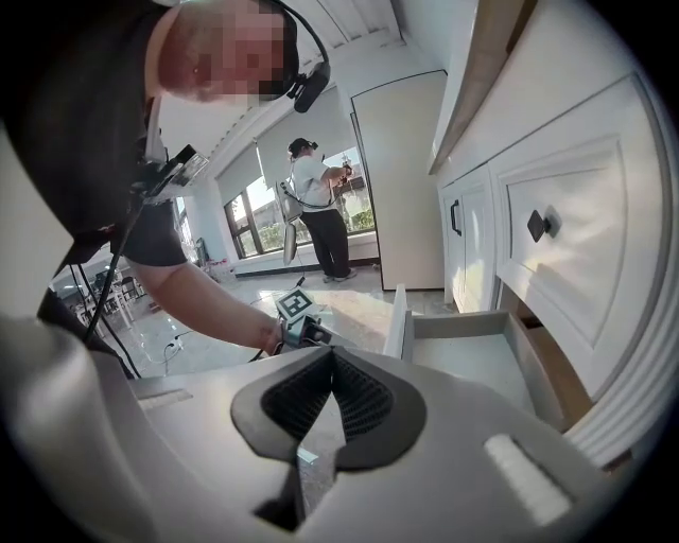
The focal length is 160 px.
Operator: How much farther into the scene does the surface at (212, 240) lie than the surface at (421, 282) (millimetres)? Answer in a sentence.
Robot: I'd say 2615 mm.
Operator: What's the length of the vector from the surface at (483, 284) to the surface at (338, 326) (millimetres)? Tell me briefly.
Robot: 804 mm or so.
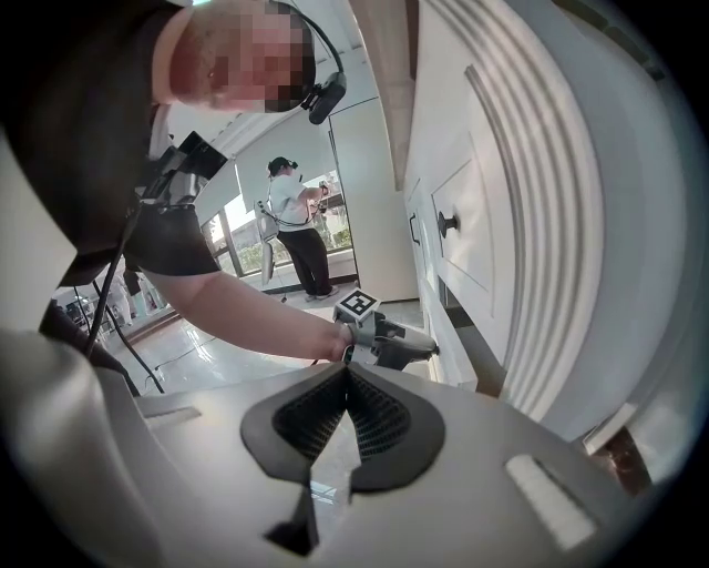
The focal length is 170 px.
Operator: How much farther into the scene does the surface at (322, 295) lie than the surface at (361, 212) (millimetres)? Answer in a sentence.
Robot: I'd say 576 mm.
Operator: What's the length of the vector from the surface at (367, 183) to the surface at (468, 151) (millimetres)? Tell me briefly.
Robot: 1280 mm or so.
